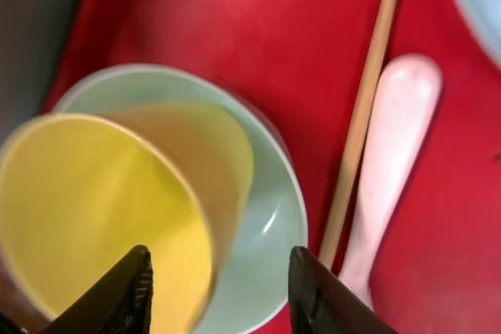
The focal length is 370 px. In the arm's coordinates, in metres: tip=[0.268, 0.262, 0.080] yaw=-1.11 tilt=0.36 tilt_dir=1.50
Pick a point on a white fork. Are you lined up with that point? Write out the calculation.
White fork: at (389, 140)
Where the gripper would land: (223, 256)
Gap right in the image ≈ 0.046 m
Gap up in the image ≈ 0.016 m
Image right, in the arm's axes = (cos(yaw), sin(yaw)) = (cos(-1.11), sin(-1.11)) = (0.445, -0.896)
Image up, in the arm's axes = (-sin(yaw), cos(yaw)) = (0.896, 0.445)
Move = gap right · image right + gap up · image up = 0.046 · (0.445, -0.896) + 0.016 · (0.896, 0.445) = (0.035, -0.034) m
Target = tip + move = (0.268, 0.262) + (0.035, -0.034) = (0.303, 0.228) m
Length of the move = √(0.035² + (-0.034)²) = 0.049 m
Lined up (within 0.02 m)? 0.049 ≥ 0.02, so no
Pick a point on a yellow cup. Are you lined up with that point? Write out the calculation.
Yellow cup: at (104, 207)
Where the gripper would land: (223, 256)
Gap right in the image ≈ -0.062 m
Gap up in the image ≈ -0.013 m (measured parallel to the ground, though from here the point appears above the landing spot)
Image right, in the arm's axes = (cos(yaw), sin(yaw)) = (cos(-1.11), sin(-1.11)) = (0.445, -0.896)
Image up, in the arm's axes = (-sin(yaw), cos(yaw)) = (0.896, 0.445)
Move = gap right · image right + gap up · image up = -0.062 · (0.445, -0.896) + (-0.013) · (0.896, 0.445) = (-0.039, 0.050) m
Target = tip + move = (0.268, 0.262) + (-0.039, 0.050) = (0.229, 0.312) m
Length of the move = √((-0.039)² + 0.050²) = 0.063 m
Lined up (within 0.02 m)? 0.063 ≥ 0.02, so no
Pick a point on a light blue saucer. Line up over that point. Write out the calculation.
Light blue saucer: at (271, 207)
Where the gripper would land: (223, 256)
Gap right in the image ≈ -0.001 m
Gap up in the image ≈ -0.023 m (measured parallel to the ground, though from here the point appears above the landing spot)
Image right, in the arm's axes = (cos(yaw), sin(yaw)) = (cos(-1.11), sin(-1.11)) = (0.445, -0.896)
Image up, in the arm's axes = (-sin(yaw), cos(yaw)) = (0.896, 0.445)
Move = gap right · image right + gap up · image up = -0.001 · (0.445, -0.896) + (-0.023) · (0.896, 0.445) = (-0.021, -0.009) m
Target = tip + move = (0.268, 0.262) + (-0.021, -0.009) = (0.247, 0.253) m
Length of the move = √((-0.021)² + (-0.009)²) = 0.023 m
Lined up to begin with (within 0.02 m)? 0.023 ≥ 0.02, so no
